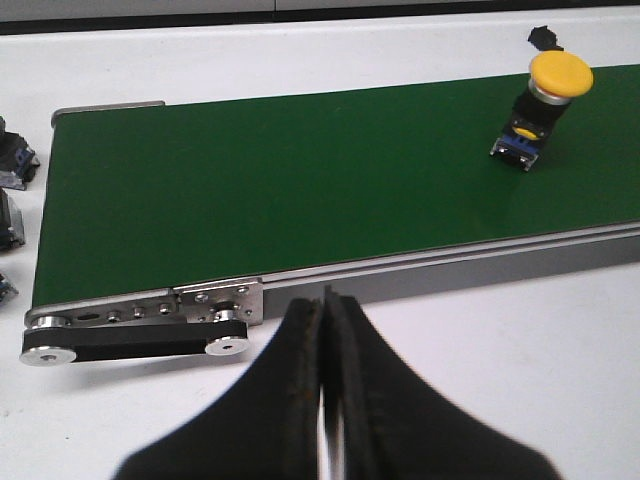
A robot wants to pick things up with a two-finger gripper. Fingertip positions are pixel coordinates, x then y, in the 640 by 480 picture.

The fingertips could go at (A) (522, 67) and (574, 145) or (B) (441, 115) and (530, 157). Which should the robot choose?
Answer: A

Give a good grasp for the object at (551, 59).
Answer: [[498, 85], [585, 125]]

